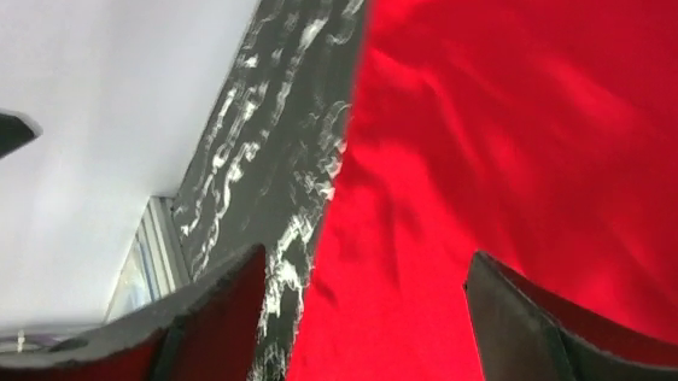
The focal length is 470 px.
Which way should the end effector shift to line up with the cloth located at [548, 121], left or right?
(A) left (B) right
B
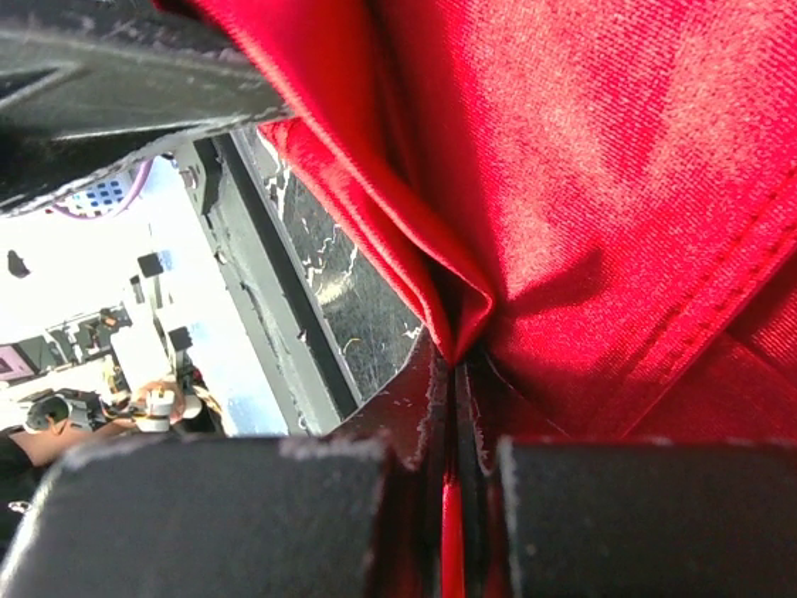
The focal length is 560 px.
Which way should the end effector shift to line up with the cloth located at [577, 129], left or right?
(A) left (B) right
B
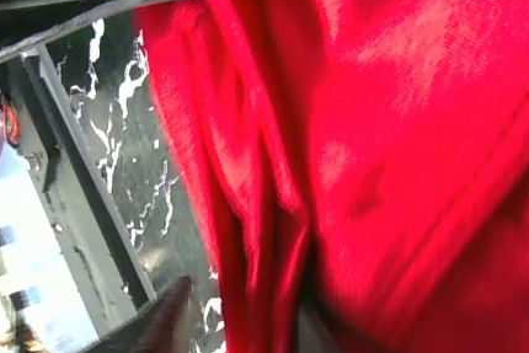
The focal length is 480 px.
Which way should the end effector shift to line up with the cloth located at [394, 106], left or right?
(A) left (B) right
B
